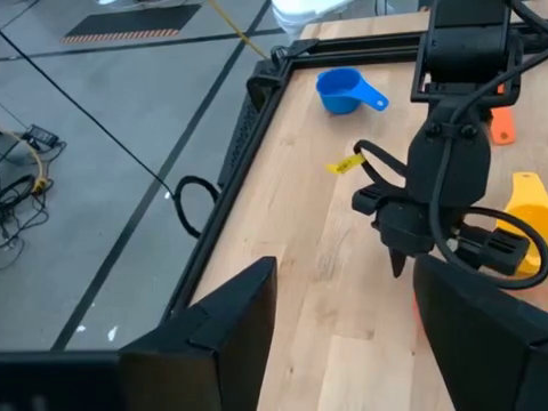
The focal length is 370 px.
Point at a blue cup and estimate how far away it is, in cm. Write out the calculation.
Pixel: (344, 89)
Edges: (350, 68), (354, 110)
Span in the image = sqrt((354 - 350)^2 + (110 - 68)^2) = 42 px
Physical span ≈ 7.4 cm
Depth = focal length * physical span / span in the image = 370 * 7.4 / 42 = 65.2 cm
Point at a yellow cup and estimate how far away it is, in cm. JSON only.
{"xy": [532, 207], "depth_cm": 40.4}
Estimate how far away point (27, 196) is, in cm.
235.4
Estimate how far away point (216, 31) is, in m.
3.054
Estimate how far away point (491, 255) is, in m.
0.337
